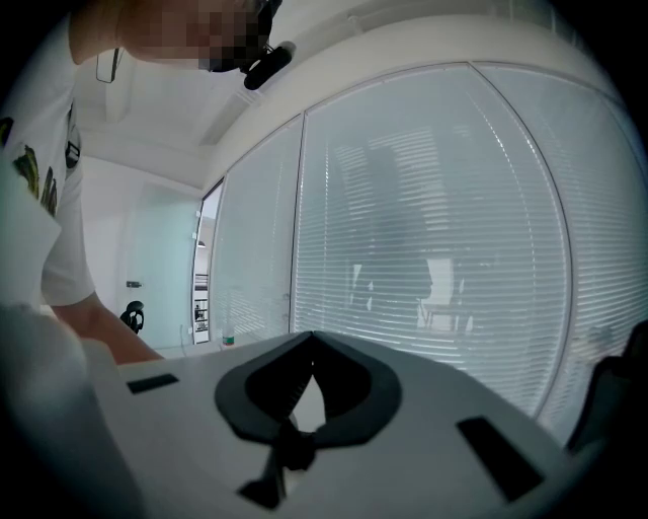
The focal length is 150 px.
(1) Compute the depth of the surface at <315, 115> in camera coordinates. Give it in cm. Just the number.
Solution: 80.0
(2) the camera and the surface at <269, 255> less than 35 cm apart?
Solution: Nope
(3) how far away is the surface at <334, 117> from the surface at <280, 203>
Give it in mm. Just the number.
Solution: 612
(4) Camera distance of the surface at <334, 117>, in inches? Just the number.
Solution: 28.0
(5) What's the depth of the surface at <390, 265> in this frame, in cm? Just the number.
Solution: 50.0
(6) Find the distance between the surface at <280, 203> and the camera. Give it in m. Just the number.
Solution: 0.840
